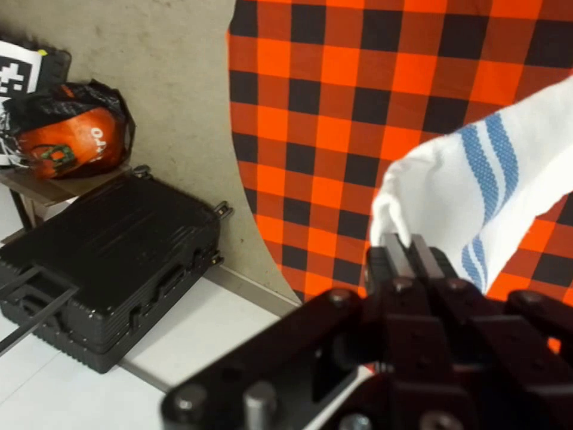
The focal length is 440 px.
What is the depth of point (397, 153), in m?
0.510
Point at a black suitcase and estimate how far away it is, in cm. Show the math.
Position in the image: (111, 257)
Opposite edges: (65, 208), (166, 312)
Apparent span = sqrt((166 - 65)^2 + (312 - 208)^2) = 145 px
True span ≈ 47.2 cm
Depth = focal length * true span / apparent span = 440 * 47.2 / 145 = 143.2 cm
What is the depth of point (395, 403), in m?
0.080
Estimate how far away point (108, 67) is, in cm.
159.0
